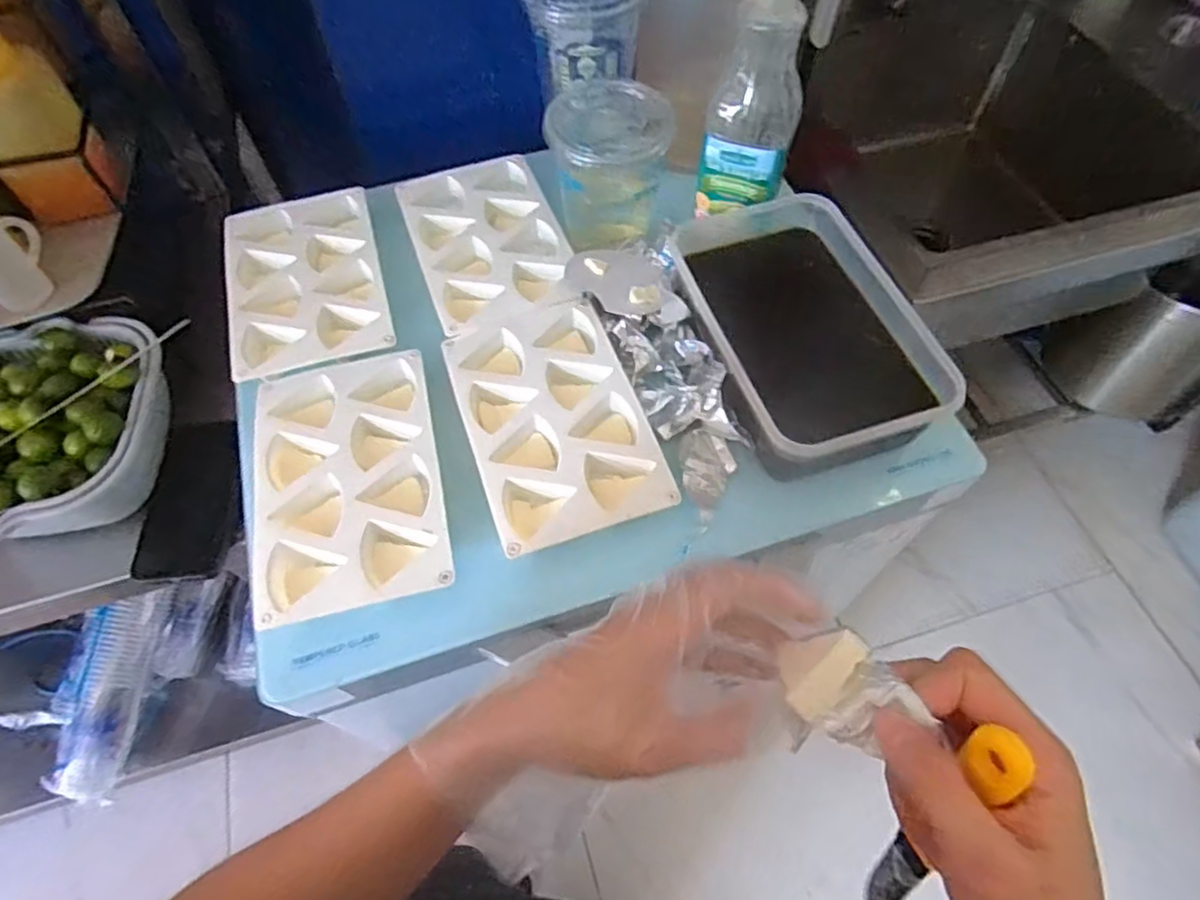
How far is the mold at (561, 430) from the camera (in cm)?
56.9
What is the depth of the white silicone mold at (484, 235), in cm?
67.8
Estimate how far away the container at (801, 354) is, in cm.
58.9
